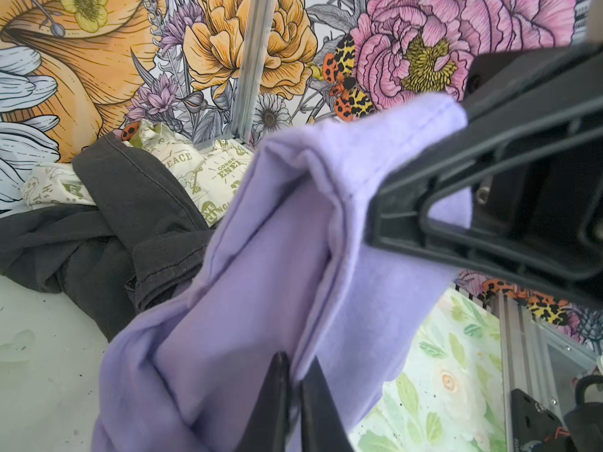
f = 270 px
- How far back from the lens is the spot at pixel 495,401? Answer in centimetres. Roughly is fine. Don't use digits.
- Forty-three centimetres.
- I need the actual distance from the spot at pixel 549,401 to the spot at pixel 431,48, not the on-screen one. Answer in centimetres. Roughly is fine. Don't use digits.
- Fifty-eight centimetres.
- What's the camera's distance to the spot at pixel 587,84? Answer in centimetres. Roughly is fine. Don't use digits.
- Six centimetres.
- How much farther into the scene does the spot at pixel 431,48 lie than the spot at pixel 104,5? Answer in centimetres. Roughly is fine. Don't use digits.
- Twelve centimetres.
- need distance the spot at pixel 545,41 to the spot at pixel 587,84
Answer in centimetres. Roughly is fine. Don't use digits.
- Fifty-one centimetres.
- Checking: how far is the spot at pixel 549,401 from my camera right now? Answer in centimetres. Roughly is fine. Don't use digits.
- Forty-five centimetres.
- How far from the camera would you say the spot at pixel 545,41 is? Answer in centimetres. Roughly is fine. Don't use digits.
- Forty centimetres.
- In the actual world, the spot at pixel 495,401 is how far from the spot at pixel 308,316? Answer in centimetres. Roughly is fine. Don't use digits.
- Fifty centimetres.
